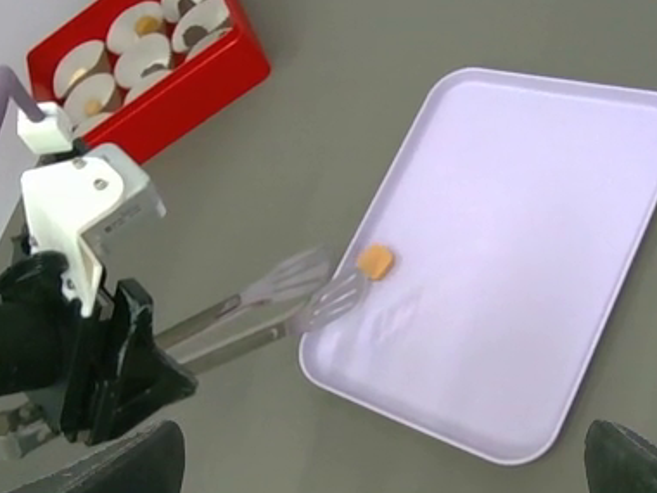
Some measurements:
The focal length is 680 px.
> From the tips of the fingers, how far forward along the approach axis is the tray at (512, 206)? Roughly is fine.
roughly 35 centimeters
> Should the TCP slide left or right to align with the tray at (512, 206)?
right
